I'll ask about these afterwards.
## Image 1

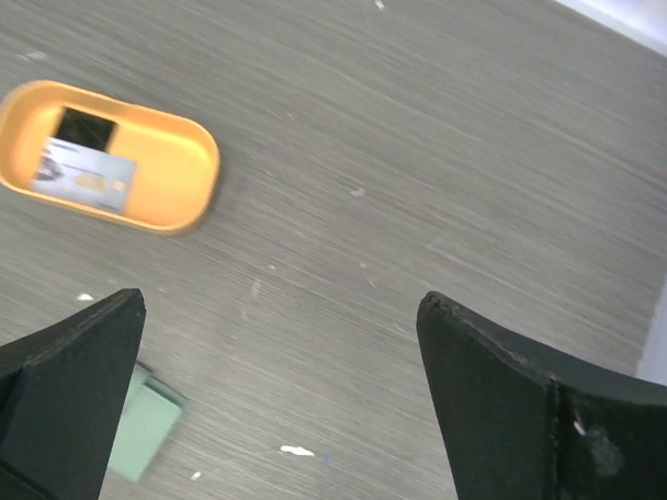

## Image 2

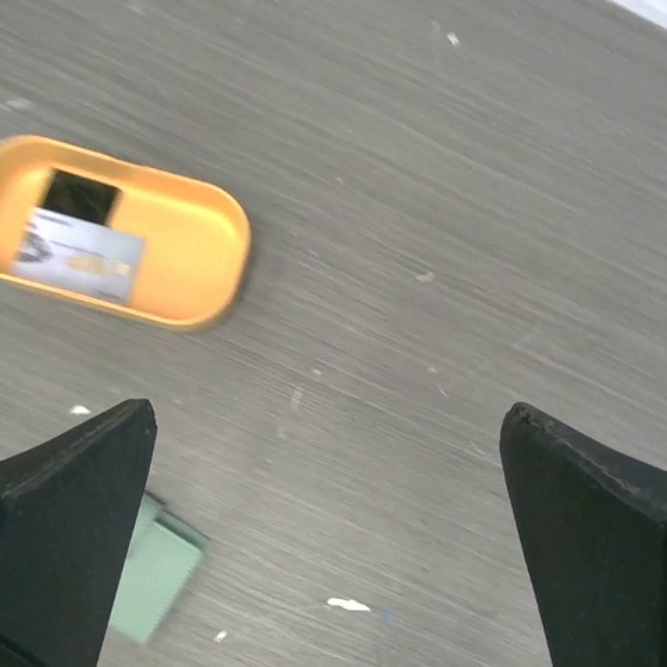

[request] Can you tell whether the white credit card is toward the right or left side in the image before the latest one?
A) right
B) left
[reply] B
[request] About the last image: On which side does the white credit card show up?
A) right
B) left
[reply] B
